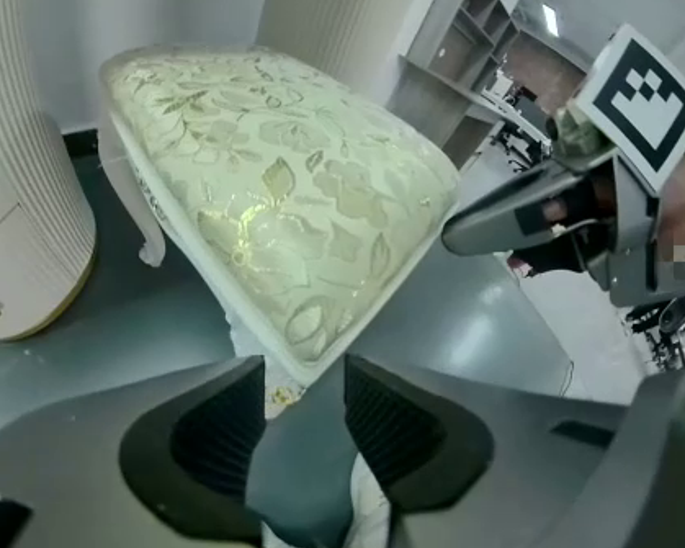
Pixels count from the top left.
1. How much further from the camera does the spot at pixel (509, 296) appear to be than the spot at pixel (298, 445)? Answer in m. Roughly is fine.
0.48
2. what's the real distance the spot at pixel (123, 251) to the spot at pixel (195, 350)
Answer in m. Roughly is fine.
0.28
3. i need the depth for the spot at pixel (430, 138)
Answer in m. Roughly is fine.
1.08
